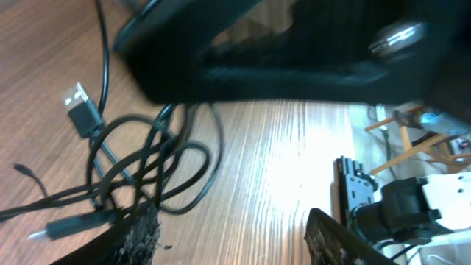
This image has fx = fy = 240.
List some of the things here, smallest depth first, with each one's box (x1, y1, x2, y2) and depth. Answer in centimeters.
black USB connector: [28, 211, 116, 240], 11.9 cm
black USB connector: [63, 83, 104, 138], 12.7 cm
black cable: [13, 163, 48, 198], 32.4 cm
black cable: [160, 104, 224, 215], 41.4 cm
black cable: [380, 130, 398, 180], 208.6 cm

